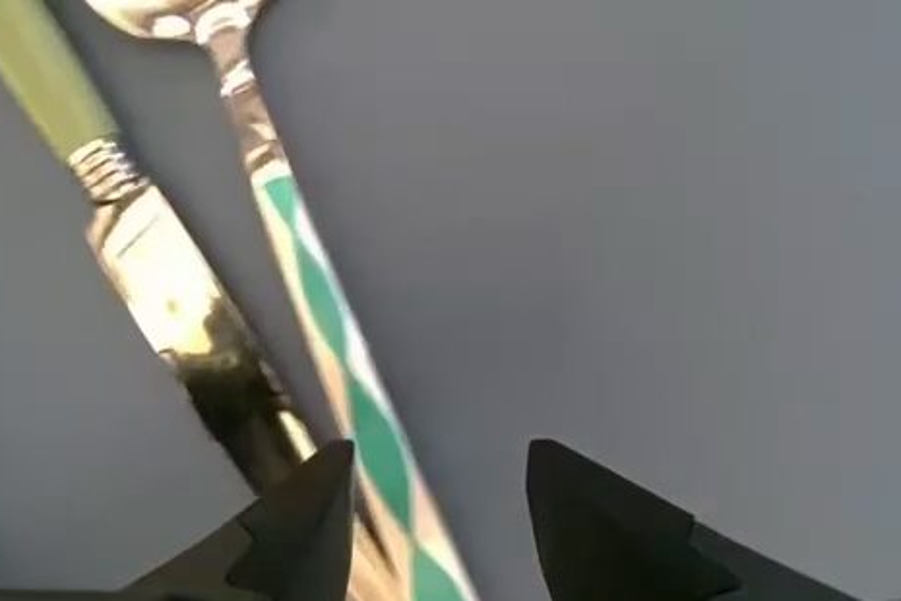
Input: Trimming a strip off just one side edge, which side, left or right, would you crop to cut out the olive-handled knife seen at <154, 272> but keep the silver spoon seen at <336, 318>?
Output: Left
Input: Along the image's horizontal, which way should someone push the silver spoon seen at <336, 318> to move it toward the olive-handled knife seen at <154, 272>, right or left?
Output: Left
